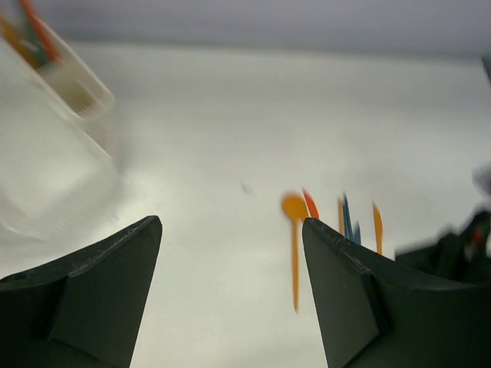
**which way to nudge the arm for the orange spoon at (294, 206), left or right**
With respect to the fingers, the orange spoon at (294, 206) is located on the right.

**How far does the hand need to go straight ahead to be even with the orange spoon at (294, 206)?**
Along where the gripper points, the separation between its tips and the orange spoon at (294, 206) is 8.2 inches.

